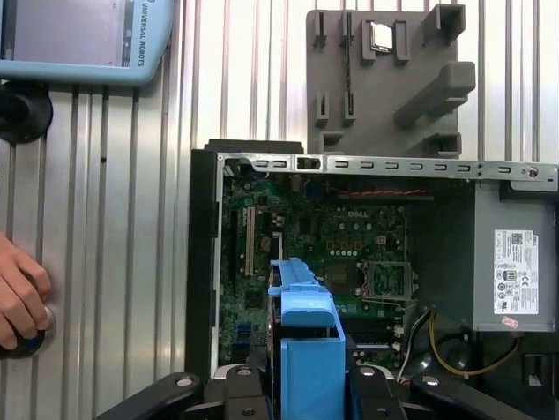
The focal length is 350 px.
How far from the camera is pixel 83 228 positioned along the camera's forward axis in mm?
462

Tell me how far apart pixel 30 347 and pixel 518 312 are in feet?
1.78

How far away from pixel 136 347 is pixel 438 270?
39.1 cm

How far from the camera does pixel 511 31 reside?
499 mm

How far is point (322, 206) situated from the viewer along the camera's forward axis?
458 mm

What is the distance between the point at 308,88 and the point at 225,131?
12.7 centimetres

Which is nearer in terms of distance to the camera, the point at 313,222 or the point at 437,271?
the point at 437,271

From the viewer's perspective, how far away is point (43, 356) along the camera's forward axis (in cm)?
45.2

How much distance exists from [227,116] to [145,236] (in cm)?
19.4

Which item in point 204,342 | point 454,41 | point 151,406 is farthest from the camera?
point 454,41

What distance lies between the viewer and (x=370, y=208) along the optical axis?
0.46 metres

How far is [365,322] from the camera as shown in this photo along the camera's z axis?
450 mm

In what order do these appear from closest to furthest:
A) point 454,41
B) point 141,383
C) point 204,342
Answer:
1. point 204,342
2. point 141,383
3. point 454,41

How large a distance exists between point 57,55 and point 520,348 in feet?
2.15

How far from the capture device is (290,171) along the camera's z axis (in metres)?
0.30

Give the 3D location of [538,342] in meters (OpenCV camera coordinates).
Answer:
(0.252, 0.129, 0.338)

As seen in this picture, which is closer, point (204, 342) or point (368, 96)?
point (204, 342)

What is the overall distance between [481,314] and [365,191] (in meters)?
0.16

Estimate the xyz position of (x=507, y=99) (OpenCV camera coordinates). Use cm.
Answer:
(32.3, -15.7, 49.5)

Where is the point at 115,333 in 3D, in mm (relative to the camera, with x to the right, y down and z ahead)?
(-217, 164, 458)

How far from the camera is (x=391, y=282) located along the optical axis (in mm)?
456

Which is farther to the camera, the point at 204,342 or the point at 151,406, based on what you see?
the point at 204,342

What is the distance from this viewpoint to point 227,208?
1.481ft
